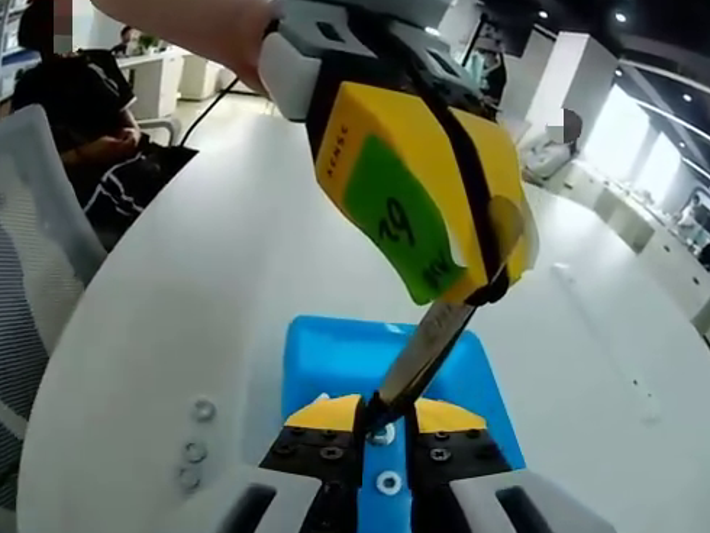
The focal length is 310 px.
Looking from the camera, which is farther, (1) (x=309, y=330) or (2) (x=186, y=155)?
(2) (x=186, y=155)

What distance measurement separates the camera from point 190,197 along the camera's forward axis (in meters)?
0.32

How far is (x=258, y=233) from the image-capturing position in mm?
298

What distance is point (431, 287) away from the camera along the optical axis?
5.4 cm

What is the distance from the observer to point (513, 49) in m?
1.24

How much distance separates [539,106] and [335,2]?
4450mm

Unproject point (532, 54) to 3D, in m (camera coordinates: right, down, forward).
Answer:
(2.339, -2.933, 2.916)

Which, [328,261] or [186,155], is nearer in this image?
[328,261]

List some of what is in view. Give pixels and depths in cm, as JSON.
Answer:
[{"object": "tweezers", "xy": [423, 341], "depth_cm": 7.6}]

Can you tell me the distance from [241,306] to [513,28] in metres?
1.93

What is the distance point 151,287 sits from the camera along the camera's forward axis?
0.21 meters

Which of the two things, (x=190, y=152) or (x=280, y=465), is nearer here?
(x=280, y=465)

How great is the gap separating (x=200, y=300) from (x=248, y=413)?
0.10 meters

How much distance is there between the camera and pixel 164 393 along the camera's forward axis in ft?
0.50

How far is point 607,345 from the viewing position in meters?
0.29

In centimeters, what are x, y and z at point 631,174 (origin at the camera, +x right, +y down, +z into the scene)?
(440.0, -149.8, 327.0)

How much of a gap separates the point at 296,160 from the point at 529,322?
0.41m

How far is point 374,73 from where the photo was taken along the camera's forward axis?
0.206 feet
